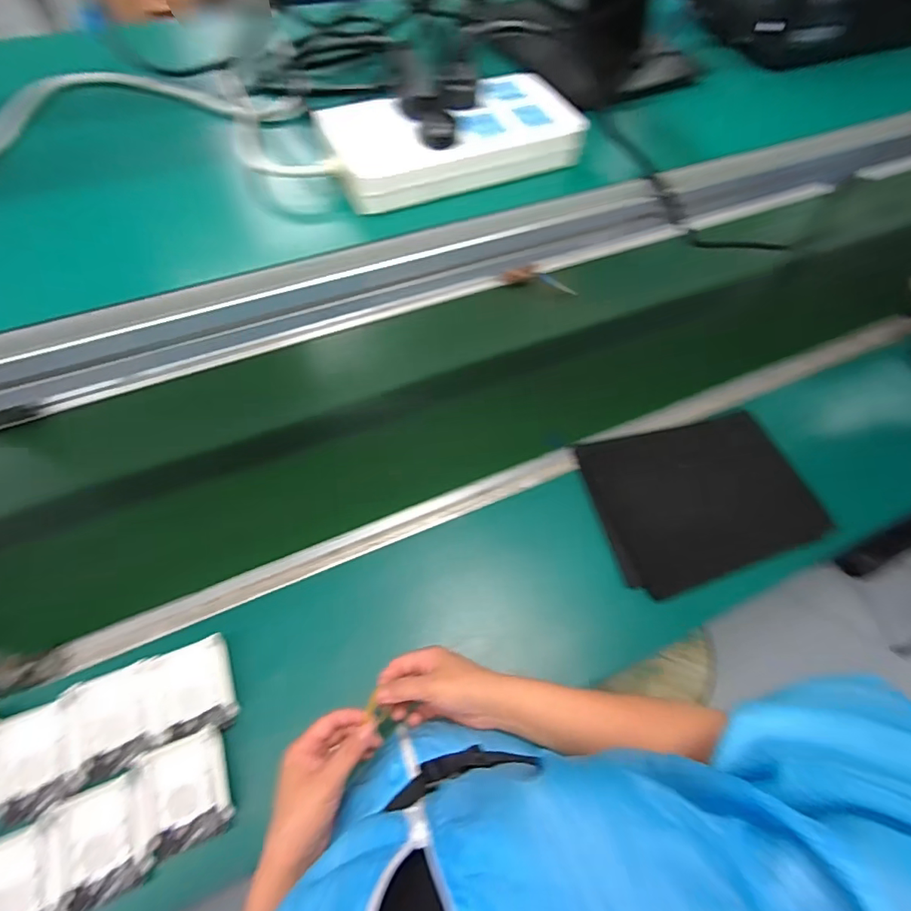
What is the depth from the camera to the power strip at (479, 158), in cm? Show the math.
Opposite edges: (338, 163), (584, 118)
Actual span parallel to the image plane: about 20.1 cm
Span in the image = sqrt((584 - 338)^2 + (163 - 118)^2) = 250 px
Focal length: about 490 px
Distance = focal length * actual span / span in the image = 490 * 20.1 / 250 = 39.4 cm
